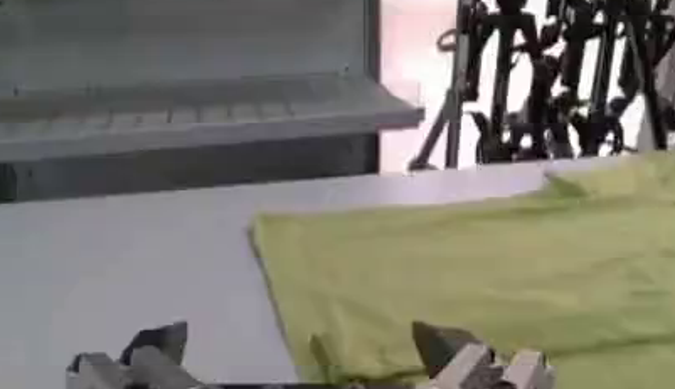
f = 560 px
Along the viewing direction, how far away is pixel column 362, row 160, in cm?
145.8 cm or so.
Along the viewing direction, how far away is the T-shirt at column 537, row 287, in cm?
38.8 cm or so.
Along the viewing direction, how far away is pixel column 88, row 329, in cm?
32.6 cm or so.
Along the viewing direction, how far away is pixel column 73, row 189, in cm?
129.1 cm or so.
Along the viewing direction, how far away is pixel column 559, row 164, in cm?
63.0 cm or so.
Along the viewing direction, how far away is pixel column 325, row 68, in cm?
138.3 cm or so.
